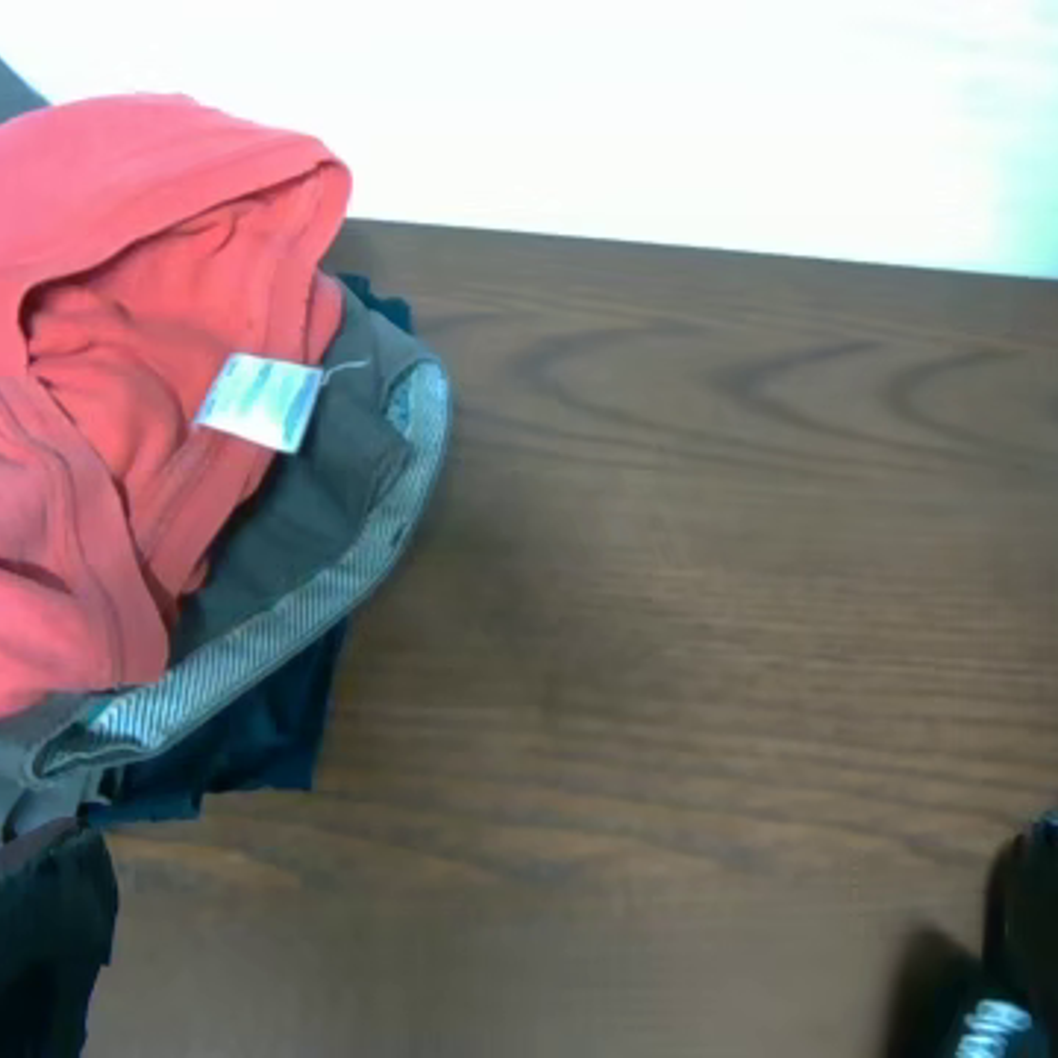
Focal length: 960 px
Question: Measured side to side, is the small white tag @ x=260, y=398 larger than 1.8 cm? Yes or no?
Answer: yes

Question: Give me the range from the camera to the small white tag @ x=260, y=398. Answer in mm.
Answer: 321

